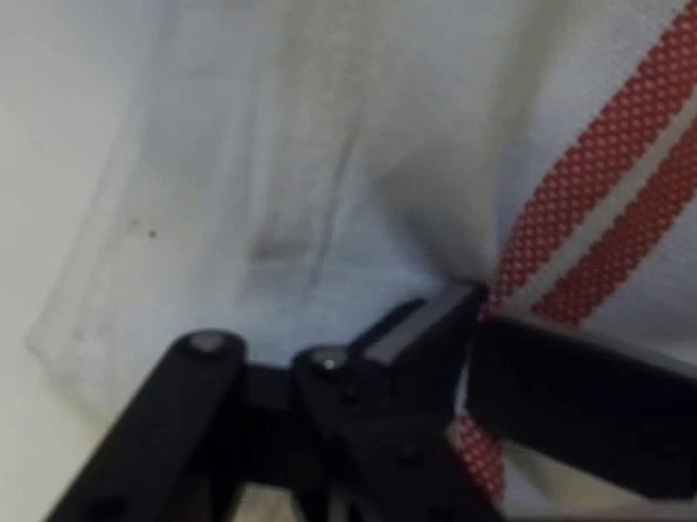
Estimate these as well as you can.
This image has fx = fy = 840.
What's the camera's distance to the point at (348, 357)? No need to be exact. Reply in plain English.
The camera is separated from the point at (348, 357) by 0.13 meters.
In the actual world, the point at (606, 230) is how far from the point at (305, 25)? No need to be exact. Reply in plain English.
From the point at (606, 230) to the point at (305, 25) it is 0.07 meters.
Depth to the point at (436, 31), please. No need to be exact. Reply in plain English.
Along the camera's viewing axis, the point at (436, 31) is 0.15 meters out.
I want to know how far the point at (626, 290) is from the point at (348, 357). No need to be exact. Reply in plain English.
The Euclidean distance from the point at (626, 290) to the point at (348, 357) measures 0.07 meters.
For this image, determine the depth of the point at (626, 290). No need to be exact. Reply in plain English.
The depth of the point at (626, 290) is 0.17 meters.
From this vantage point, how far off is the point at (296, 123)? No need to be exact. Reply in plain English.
From the viewpoint of this photo, the point at (296, 123) is 0.16 meters away.
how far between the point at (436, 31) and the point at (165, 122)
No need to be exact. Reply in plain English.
The distance from the point at (436, 31) to the point at (165, 122) is 0.05 meters.
